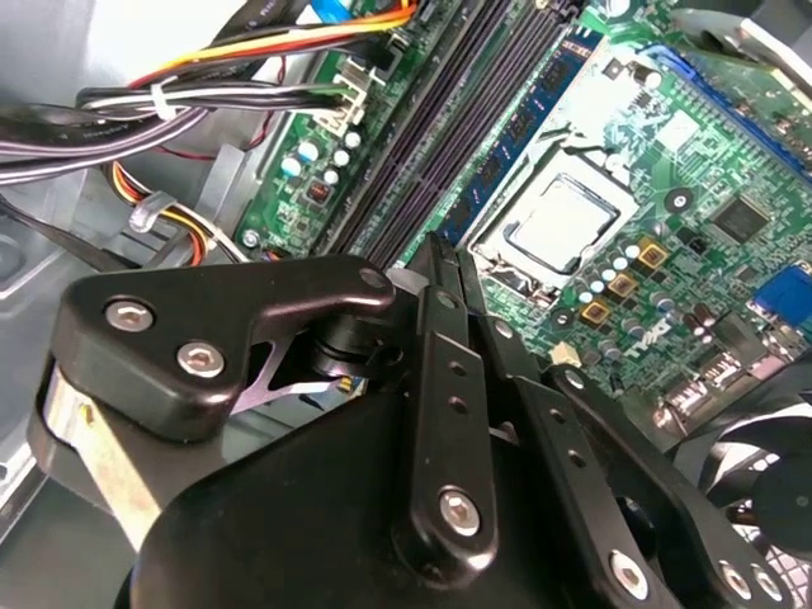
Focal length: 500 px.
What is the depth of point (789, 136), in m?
0.16
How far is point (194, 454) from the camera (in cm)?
7.2
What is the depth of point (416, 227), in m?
0.22
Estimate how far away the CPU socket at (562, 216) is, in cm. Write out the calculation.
Actual size ~ 6.5 cm
Endpoints: (506, 283), (602, 169)
Apparent size = sqrt((602 - 506)**2 + (283 - 169)**2) = 149 px
Distance = focal length * actual size / apparent size = 500 * 6.5 / 149 = 21.8 cm
